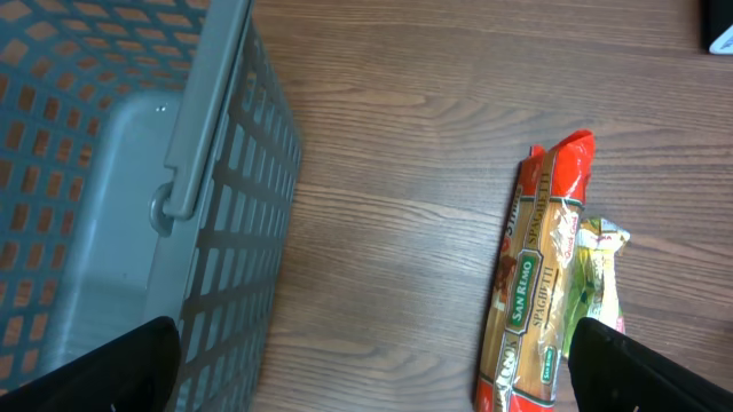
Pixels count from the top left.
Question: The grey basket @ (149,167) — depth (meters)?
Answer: 0.441 meters.

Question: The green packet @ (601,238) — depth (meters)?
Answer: 0.344 meters.

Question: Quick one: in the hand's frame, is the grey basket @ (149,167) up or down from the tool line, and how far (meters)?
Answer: 0.079 meters down.

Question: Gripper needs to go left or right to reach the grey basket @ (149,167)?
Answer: Left.

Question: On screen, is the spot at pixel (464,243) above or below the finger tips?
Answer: Above.

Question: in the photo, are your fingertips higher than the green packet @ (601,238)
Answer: No.

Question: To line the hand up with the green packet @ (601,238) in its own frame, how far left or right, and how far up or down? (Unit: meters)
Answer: 0.217 meters to the right / 0.106 meters down.

